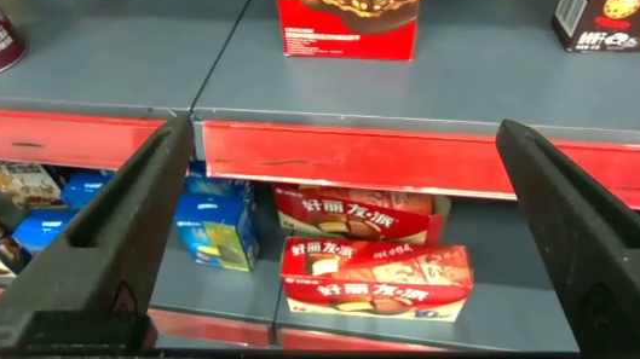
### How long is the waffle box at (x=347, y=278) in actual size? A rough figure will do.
Approximately 25 centimetres.

